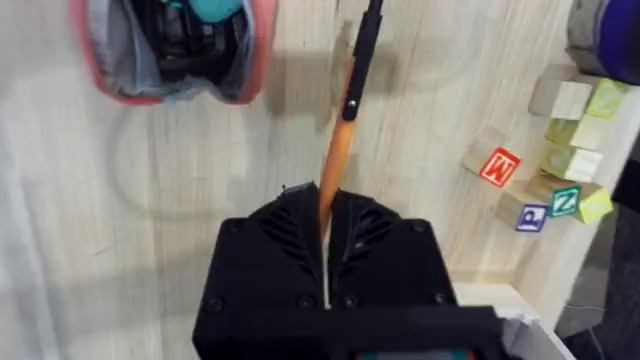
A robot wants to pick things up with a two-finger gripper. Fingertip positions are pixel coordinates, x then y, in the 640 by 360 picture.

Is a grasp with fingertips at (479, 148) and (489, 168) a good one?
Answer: No

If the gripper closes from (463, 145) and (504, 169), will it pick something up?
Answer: Yes

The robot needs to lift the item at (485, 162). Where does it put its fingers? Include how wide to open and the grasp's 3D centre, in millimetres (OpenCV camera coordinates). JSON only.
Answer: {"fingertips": [[469, 182], [500, 133]], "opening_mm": 51, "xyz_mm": [144, -15, 329]}

